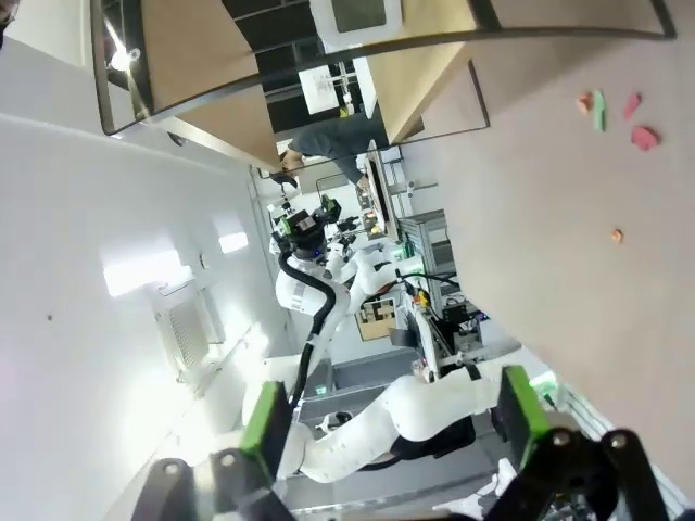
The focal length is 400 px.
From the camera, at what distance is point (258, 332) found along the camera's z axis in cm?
452.9

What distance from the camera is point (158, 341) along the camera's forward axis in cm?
255.2

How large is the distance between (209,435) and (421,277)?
2.031 m

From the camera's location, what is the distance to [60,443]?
1.430m

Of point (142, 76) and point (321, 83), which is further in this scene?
point (321, 83)

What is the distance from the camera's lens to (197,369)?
2944mm

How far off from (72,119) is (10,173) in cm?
71.6

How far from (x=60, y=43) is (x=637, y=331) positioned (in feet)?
21.905

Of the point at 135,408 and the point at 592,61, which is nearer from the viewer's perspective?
the point at 592,61

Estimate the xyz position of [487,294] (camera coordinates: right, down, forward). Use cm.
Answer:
(29.3, 4.4, 75.6)

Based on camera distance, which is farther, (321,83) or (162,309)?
(321,83)

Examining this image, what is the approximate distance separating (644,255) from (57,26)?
6.804 meters

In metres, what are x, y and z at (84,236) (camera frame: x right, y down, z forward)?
(-1.527, -0.219, 2.011)

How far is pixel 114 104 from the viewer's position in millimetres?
2505

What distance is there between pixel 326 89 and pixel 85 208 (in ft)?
11.121

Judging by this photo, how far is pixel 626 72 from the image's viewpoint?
222 mm

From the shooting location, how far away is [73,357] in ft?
5.607

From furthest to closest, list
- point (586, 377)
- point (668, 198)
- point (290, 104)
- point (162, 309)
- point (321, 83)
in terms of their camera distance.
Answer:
1. point (290, 104)
2. point (321, 83)
3. point (162, 309)
4. point (586, 377)
5. point (668, 198)

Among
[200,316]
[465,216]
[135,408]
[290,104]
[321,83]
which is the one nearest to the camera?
[465,216]

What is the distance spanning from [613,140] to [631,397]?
0.821 ft

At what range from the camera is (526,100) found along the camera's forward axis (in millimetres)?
402

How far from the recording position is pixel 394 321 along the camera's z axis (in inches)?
124.91

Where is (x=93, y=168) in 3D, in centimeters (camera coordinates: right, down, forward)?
(-162.4, -68.5, 219.6)
